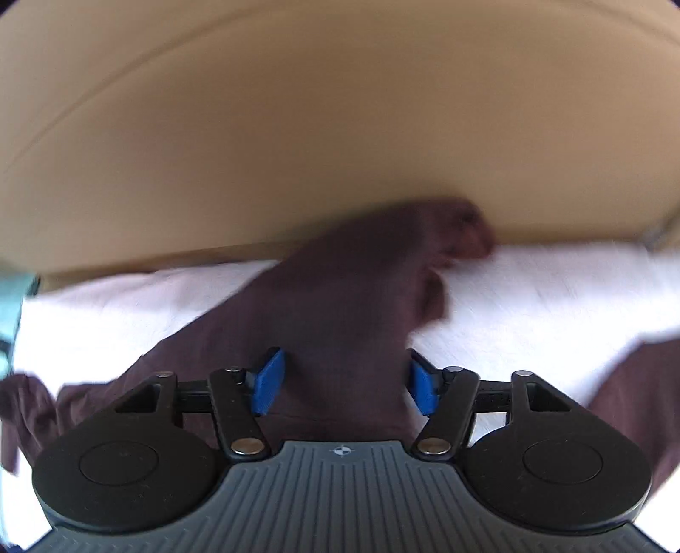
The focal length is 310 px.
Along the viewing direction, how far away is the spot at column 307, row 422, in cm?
12.8 centimeters.
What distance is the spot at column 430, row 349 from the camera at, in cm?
16.4 centimeters.
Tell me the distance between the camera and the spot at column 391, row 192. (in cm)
17.1 centimeters.
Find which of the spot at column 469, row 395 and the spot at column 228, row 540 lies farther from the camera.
The spot at column 469, row 395.
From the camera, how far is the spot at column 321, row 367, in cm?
13.4 centimeters.
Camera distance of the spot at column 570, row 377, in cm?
13.6 centimeters.
